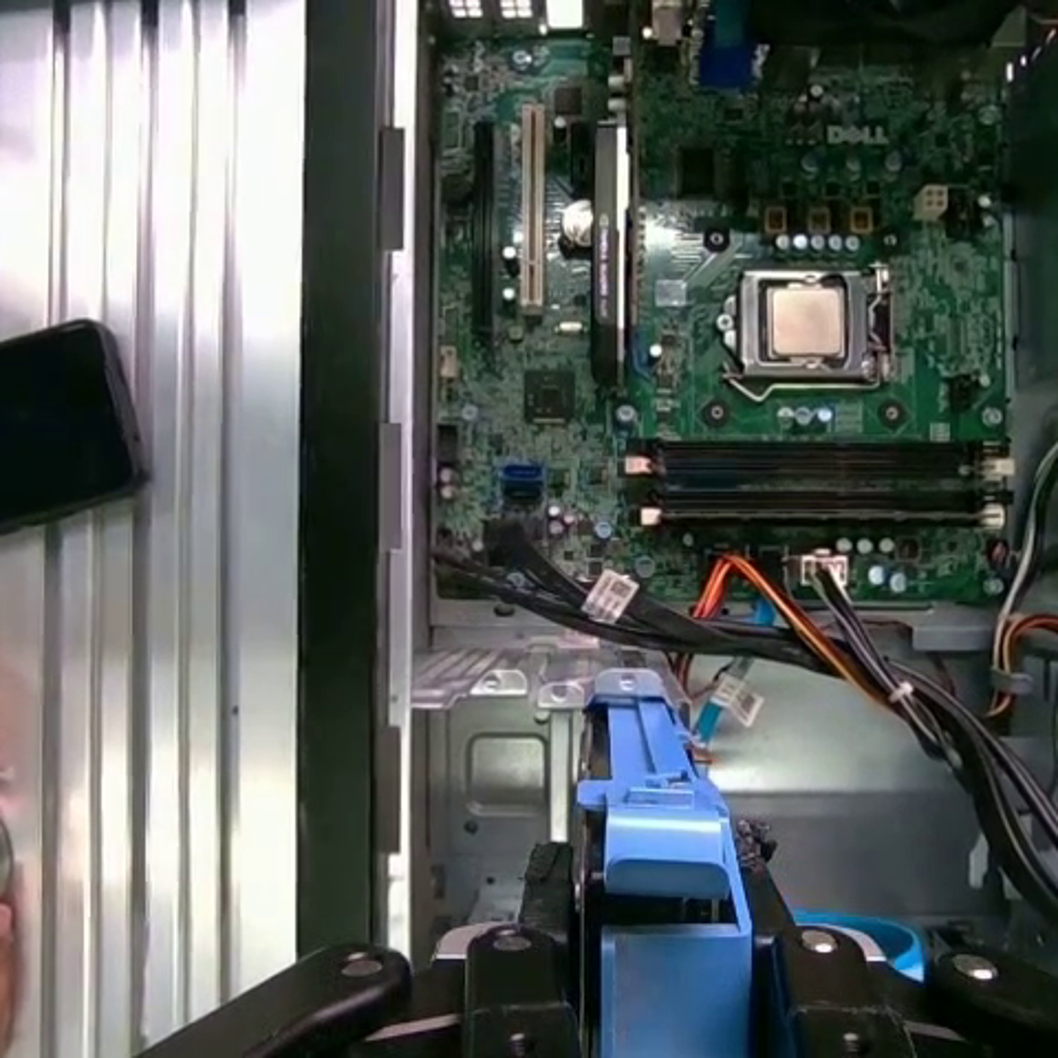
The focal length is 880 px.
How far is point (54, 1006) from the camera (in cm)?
38.3
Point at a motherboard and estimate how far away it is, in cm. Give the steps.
Pixel: (724, 274)
Opposite edges: (438, 314), (1006, 326)
Size in pixels = sqrt((1006 - 438)**2 + (326 - 314)**2) = 568 px
Actual size ~ 24.4 cm
Depth = focal length * actual size / size in pixels = 880 * 24.4 / 568 = 37.8 cm
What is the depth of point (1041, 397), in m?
0.38
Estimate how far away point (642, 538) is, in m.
0.37
